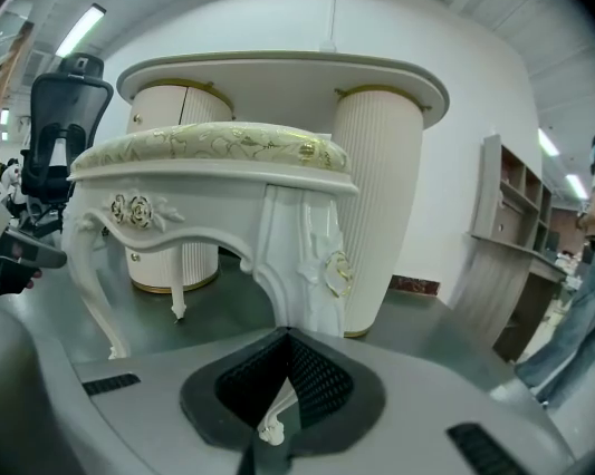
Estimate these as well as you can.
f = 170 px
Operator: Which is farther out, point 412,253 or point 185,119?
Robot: Point 412,253
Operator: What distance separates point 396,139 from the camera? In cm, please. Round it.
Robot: Around 37 centimeters
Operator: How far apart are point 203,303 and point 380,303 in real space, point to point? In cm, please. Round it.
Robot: Around 61 centimeters
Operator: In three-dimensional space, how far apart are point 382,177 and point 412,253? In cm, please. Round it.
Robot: Around 72 centimeters
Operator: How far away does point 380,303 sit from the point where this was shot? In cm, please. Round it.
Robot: Around 51 centimeters
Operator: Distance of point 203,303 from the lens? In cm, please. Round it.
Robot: Around 52 centimeters
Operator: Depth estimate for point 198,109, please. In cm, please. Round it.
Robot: Around 42 centimeters
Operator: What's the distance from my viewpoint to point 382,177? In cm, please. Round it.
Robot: Around 40 centimeters
